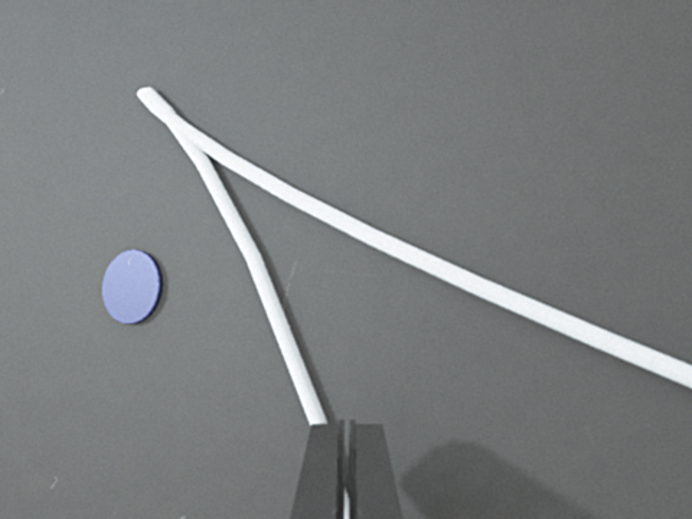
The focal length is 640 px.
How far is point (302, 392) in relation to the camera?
0.486ft

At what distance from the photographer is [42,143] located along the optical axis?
0.201 metres

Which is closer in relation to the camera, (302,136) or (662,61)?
(662,61)

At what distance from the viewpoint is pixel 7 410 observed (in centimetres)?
19.3

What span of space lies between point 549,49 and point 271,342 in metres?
0.092

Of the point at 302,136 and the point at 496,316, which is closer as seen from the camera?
the point at 496,316

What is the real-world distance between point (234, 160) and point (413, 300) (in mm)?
59

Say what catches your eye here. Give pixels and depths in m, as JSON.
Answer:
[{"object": "coin", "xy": [133, 287], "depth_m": 0.175}]

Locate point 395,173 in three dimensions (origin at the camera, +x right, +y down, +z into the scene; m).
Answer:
(0.011, -0.020, 0.149)

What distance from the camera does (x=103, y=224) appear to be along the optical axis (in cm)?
18.6

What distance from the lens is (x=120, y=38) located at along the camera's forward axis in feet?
0.629

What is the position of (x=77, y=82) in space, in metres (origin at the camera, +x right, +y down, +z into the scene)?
(-0.083, -0.055, 0.197)

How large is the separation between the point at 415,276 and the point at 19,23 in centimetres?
16.5

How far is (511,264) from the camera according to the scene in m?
0.136

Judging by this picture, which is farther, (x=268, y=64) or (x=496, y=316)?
(x=268, y=64)

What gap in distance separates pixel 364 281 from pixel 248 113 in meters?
0.056

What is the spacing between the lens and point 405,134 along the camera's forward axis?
14.9cm

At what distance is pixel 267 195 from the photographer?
163 millimetres
